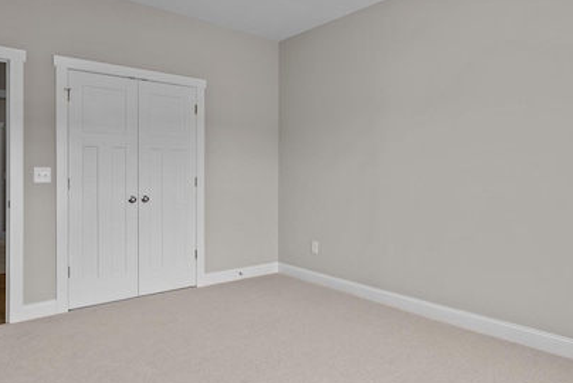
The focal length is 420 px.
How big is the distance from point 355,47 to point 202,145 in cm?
178

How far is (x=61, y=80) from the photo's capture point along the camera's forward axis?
131 inches

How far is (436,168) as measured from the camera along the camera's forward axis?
3.53 metres

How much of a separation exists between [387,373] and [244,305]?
1.54m

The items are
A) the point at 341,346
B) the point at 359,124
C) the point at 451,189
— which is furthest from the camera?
the point at 359,124

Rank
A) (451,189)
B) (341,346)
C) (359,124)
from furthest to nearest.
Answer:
(359,124) > (451,189) > (341,346)

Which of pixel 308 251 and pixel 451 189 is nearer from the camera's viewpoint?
pixel 451 189

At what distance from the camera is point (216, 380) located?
234 cm

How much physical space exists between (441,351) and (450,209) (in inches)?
43.5

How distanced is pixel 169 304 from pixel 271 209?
1722mm

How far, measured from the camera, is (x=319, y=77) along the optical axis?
4474 millimetres

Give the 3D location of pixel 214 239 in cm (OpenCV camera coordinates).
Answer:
(-77, 50, 446)

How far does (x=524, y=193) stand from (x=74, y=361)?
3.13 meters

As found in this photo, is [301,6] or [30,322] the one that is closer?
[30,322]

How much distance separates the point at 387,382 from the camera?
2413 millimetres

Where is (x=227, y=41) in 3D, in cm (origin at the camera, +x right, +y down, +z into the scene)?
(-64, -161, 449)

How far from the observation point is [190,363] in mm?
2540

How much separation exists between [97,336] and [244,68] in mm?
3084

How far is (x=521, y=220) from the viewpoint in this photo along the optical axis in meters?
3.07

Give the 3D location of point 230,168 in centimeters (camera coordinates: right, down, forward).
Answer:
(-62, -26, 456)

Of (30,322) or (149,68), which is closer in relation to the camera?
(30,322)

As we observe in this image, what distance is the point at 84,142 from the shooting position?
348 centimetres

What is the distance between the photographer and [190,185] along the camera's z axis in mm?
4230
